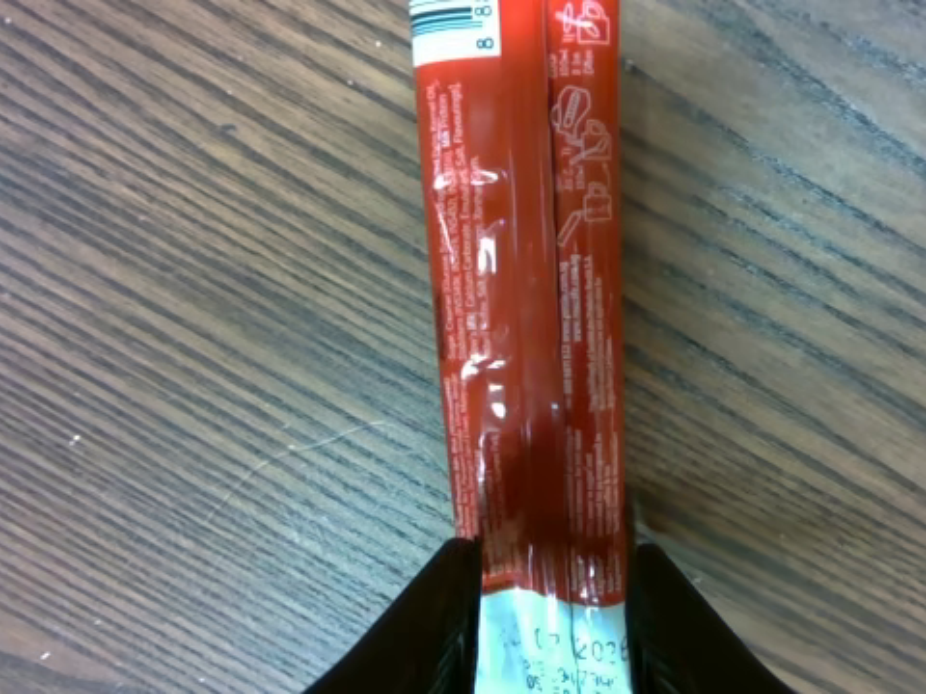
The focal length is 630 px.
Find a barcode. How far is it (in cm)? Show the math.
Pixel: (458, 45)
Edge pixels: (412, 33), (499, 29)
Size in the image = sqrt((499 - 412)**2 + (33 - 29)**2) = 87 px
Actual size ~ 1.2 cm
Depth = focal length * actual size / size in the image = 630 * 1.2 / 87 = 8.7 cm
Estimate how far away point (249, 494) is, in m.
0.116
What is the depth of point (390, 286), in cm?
10.4
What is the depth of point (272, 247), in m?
0.105
